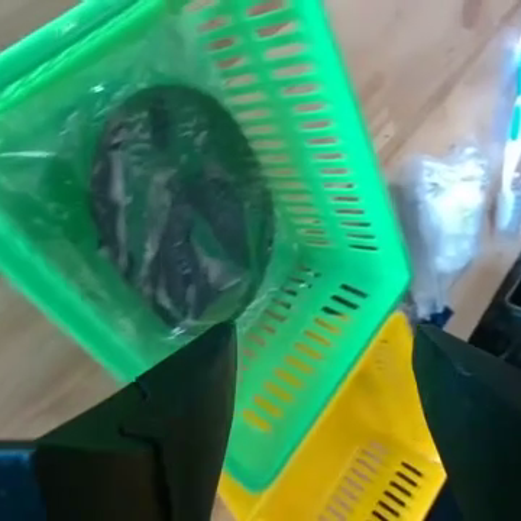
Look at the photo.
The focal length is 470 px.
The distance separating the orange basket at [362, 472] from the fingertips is 0.223 m.
